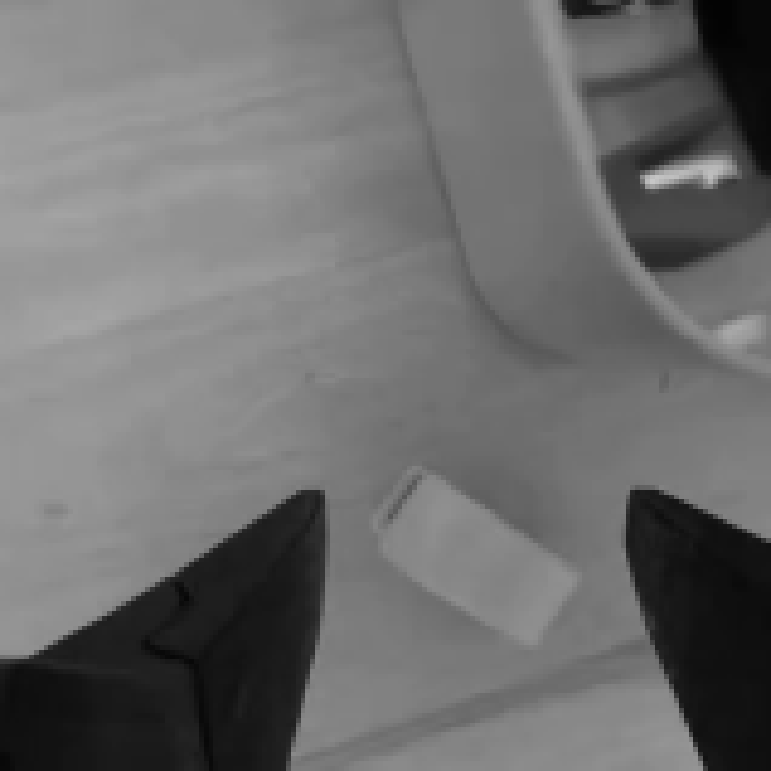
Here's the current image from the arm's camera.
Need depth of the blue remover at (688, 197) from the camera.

Its depth is about 128 mm.

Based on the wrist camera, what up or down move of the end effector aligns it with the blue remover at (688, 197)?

Target offset 45 mm up.

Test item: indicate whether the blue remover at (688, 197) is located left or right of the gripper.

Right.

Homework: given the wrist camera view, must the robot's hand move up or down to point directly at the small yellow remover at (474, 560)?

Camera frame says down.

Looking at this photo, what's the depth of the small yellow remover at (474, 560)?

Estimated at 128 mm.

